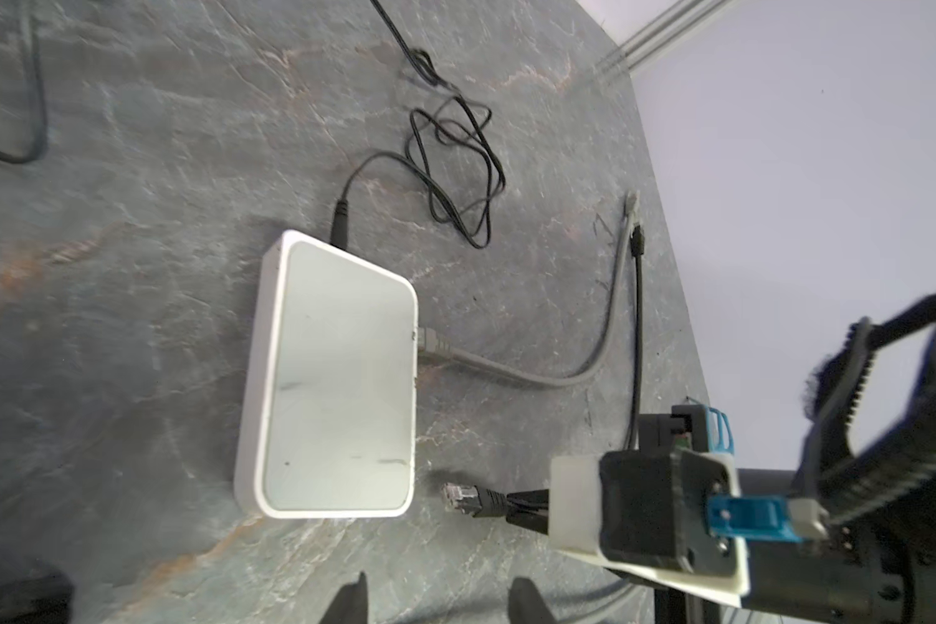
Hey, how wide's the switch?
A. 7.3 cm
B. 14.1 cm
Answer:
A
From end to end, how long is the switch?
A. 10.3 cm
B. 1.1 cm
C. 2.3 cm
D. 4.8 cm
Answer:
A
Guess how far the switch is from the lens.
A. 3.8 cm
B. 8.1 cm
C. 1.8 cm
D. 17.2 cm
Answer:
D
